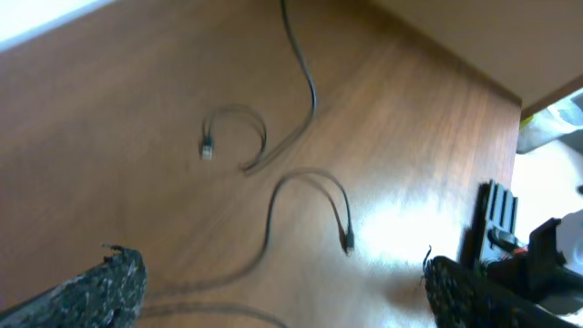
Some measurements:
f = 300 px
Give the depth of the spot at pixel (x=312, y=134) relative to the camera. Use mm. 496 mm
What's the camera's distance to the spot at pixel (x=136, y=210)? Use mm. 360 mm
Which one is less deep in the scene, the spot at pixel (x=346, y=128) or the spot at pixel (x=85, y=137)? The spot at pixel (x=85, y=137)
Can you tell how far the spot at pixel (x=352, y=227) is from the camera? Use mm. 436 mm
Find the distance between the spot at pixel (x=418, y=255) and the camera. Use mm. 445 mm
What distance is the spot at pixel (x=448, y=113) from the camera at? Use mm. 631 mm
